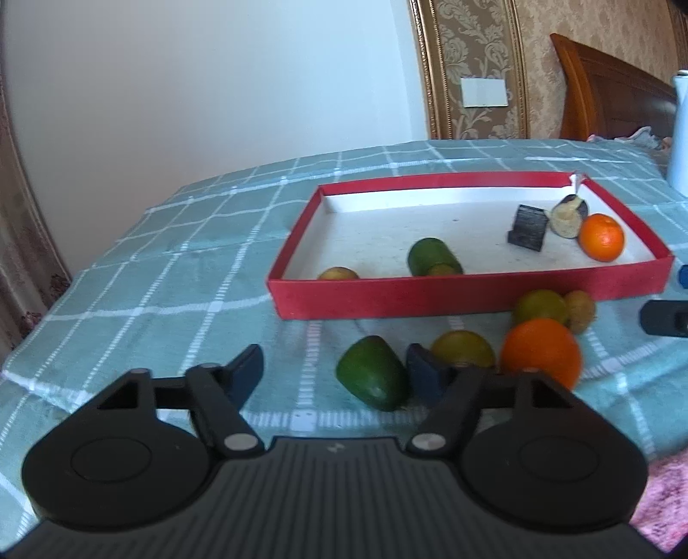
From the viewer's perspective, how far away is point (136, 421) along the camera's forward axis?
0.192ft

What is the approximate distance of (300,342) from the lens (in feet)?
0.66

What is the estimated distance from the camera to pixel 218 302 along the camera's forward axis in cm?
25.5

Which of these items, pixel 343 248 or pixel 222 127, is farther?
pixel 222 127

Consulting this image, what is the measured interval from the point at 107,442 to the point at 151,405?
0.02m

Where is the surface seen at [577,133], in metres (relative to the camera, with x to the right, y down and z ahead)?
(0.891, -0.511, 0.848)

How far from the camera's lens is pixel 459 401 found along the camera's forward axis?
0.08 m

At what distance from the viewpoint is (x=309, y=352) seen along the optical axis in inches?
7.57

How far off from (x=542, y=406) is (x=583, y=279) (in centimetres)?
12.8

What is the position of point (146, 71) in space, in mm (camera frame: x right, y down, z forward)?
(-514, -547, 631)

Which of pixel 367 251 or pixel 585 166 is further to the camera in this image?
pixel 585 166

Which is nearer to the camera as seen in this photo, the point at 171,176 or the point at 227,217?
the point at 227,217

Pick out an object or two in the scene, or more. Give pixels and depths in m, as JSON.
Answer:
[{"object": "checked cloth", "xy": [172, 280], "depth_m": 0.300}, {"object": "olive-green round fruit", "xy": [462, 349], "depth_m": 0.151}, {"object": "red box", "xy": [430, 297], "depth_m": 0.187}]

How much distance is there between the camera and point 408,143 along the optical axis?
0.62m

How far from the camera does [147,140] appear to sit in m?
0.73

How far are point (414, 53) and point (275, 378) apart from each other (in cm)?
87.7

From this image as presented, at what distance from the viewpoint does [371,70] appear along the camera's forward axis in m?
0.77

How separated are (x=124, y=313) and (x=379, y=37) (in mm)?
904
